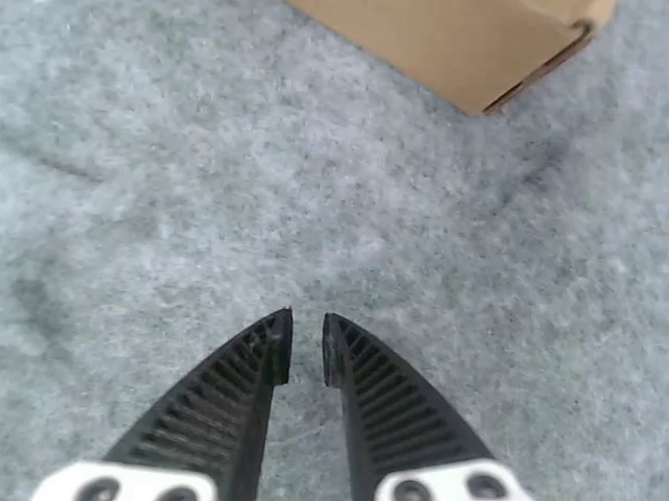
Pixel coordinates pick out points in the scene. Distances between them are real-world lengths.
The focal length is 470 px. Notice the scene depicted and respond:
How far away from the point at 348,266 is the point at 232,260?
0.034m

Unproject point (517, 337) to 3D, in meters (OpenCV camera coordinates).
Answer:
(0.054, 0.027, 0.148)

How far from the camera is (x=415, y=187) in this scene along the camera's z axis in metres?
0.147

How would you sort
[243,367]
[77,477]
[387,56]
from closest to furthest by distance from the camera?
[77,477]
[243,367]
[387,56]

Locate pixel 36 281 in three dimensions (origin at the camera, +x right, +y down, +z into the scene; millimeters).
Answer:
(-85, 8, 130)

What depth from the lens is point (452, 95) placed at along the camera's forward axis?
14.8 centimetres

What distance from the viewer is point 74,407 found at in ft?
0.423

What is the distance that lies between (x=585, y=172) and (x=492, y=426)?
0.285 feet

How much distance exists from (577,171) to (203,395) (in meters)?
0.132

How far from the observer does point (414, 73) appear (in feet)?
0.483

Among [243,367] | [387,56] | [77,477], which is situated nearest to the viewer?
[77,477]

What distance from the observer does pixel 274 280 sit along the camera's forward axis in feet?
0.459

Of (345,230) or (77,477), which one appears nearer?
(77,477)

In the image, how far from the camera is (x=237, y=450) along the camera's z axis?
0.082m

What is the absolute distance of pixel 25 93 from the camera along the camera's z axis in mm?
134

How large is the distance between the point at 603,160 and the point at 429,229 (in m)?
0.064

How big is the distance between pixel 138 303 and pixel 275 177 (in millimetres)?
53

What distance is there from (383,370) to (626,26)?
0.148m

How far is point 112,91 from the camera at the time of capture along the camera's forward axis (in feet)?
0.454

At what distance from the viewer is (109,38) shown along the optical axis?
0.139 meters

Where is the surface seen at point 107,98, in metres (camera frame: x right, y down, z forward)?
(-0.069, -0.045, 0.138)

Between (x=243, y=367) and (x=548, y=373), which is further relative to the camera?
(x=548, y=373)
